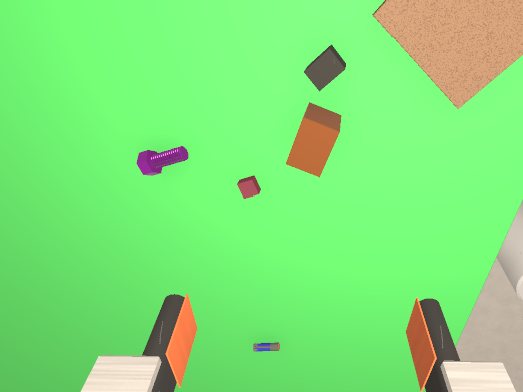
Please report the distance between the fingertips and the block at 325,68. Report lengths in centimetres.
~30.2 cm.

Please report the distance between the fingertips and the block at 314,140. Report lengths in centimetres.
~27.6 cm.

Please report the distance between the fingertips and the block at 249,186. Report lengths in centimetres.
~36.3 cm.

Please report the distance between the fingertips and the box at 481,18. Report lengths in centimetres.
~36.0 cm.

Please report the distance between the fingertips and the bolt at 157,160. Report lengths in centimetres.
~40.0 cm.

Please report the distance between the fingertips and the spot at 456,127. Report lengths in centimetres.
~37.0 cm.

